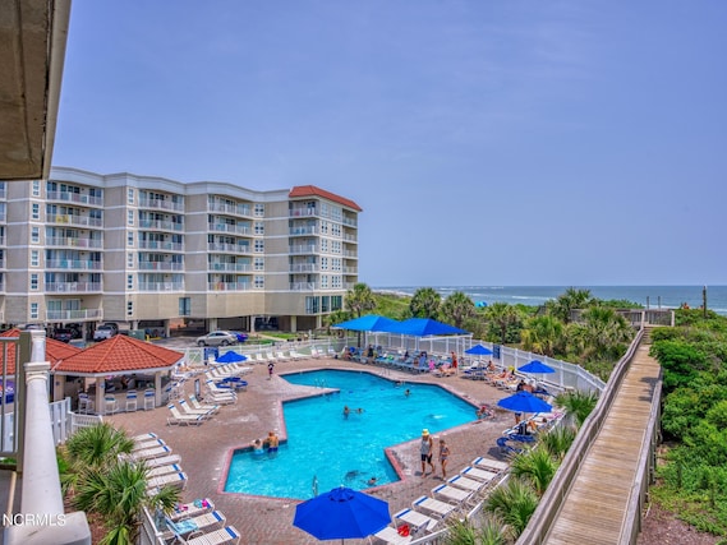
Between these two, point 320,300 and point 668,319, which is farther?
point 320,300

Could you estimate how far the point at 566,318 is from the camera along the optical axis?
120 feet

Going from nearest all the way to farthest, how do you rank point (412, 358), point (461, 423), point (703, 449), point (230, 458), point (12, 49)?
1. point (12, 49)
2. point (703, 449)
3. point (230, 458)
4. point (461, 423)
5. point (412, 358)

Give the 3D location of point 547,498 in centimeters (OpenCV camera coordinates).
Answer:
(327, 402, 822)

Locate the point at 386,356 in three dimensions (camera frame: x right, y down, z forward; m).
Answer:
(1.61, 5.95, 32.55)

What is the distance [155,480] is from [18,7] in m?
12.8

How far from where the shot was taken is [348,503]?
902cm

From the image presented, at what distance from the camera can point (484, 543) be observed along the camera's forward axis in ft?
26.1

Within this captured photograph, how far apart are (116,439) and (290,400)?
40.5 ft

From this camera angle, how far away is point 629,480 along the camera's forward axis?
10.4m

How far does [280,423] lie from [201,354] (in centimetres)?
1331

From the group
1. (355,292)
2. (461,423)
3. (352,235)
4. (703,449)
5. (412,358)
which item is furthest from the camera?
(352,235)

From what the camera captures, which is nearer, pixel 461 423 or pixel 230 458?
pixel 230 458

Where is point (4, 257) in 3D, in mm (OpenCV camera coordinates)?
(-30858, -1323, 39364)

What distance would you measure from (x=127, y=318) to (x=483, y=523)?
4224cm

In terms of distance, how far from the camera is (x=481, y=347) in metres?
26.9

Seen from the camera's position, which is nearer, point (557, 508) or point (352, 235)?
point (557, 508)

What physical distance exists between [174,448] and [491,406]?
44.0 ft

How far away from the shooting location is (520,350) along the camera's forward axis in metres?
27.9

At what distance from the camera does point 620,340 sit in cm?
2609

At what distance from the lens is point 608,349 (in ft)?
86.0

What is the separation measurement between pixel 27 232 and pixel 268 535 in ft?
133

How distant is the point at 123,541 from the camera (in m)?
8.12
